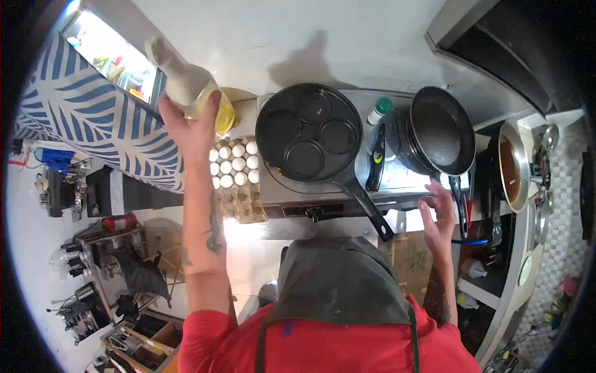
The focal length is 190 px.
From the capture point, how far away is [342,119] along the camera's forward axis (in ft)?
1.550

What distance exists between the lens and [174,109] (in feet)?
0.713

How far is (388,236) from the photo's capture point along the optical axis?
0.419 meters

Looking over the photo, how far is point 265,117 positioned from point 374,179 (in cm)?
32.9

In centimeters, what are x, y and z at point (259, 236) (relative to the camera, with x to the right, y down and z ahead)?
(-30.4, 29.9, 135.4)

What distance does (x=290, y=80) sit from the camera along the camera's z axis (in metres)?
0.561

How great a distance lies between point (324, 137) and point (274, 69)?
0.275 metres

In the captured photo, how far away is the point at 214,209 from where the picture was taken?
316 millimetres

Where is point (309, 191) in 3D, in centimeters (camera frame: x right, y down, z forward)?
(1.9, -1.0, 47.9)

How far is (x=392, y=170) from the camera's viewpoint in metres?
0.500

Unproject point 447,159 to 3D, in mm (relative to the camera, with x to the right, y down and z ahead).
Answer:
(463, -114, 472)

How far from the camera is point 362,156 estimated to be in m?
0.506

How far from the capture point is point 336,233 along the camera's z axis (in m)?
0.680

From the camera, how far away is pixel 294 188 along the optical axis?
48.5cm
